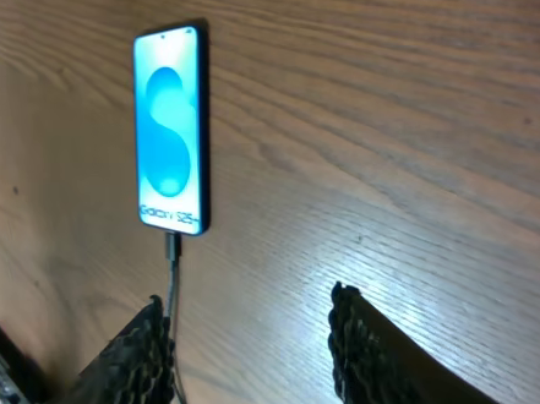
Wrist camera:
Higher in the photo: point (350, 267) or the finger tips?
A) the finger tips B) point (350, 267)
B)
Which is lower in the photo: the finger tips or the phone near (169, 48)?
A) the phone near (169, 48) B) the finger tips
B)
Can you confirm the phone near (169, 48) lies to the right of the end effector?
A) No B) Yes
A)
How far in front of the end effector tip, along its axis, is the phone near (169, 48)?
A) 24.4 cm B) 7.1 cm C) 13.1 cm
A)
